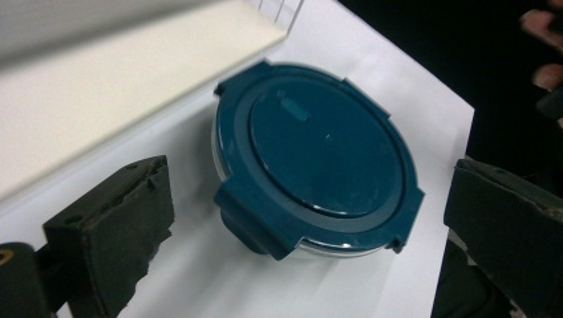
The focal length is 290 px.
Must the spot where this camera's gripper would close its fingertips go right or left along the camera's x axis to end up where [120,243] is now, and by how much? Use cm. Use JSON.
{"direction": "left", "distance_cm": 4.7}

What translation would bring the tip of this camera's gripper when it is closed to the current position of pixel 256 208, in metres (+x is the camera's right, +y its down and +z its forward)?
(-0.022, 0.018, 0.035)

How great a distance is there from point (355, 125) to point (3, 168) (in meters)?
0.217

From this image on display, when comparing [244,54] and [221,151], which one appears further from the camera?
[244,54]

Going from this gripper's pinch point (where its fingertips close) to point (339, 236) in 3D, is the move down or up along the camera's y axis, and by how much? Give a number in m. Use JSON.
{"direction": "down", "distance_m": 0.034}

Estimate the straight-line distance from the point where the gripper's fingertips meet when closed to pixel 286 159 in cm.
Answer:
5.6

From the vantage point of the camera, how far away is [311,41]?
38.8 centimetres

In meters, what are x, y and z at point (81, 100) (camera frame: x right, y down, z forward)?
(-0.141, -0.042, 0.201)

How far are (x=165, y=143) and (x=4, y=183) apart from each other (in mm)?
94

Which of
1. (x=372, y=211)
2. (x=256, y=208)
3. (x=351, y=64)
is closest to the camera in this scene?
(x=256, y=208)

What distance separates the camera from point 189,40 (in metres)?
0.277

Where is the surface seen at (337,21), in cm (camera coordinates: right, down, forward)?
(8.8, -21.7, 45.1)

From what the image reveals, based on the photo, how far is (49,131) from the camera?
181 millimetres

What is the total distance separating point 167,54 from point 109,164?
114mm

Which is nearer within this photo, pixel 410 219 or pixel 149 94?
pixel 410 219

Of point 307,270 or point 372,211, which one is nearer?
point 372,211

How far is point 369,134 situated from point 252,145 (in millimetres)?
92

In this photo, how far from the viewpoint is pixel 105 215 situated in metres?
0.061

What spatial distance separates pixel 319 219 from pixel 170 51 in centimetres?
20.5

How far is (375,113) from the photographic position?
0.742 ft

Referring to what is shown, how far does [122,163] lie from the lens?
20.2cm

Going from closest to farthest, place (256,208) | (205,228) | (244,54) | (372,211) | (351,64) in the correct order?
(256,208) → (372,211) → (205,228) → (244,54) → (351,64)

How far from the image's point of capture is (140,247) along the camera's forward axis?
7.3 centimetres

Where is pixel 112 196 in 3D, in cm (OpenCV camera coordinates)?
(-3.9, 0.9, 6.6)

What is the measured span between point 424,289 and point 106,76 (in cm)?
30.8

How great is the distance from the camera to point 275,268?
0.203m

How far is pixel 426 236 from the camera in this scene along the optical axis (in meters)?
0.274
